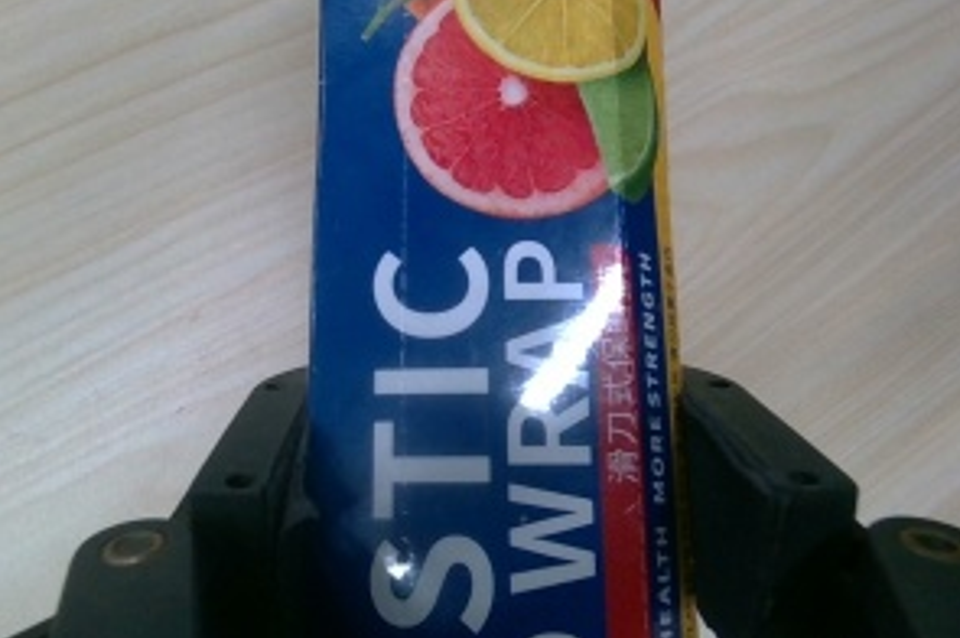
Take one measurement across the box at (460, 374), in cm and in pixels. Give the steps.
Physical size ≈ 4.1 cm
Endpoints: (310, 374), (675, 374)
Size in pixels = 675 − 310 = 365 px
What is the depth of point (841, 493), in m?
0.067
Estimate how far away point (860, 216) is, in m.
0.248
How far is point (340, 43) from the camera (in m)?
0.086
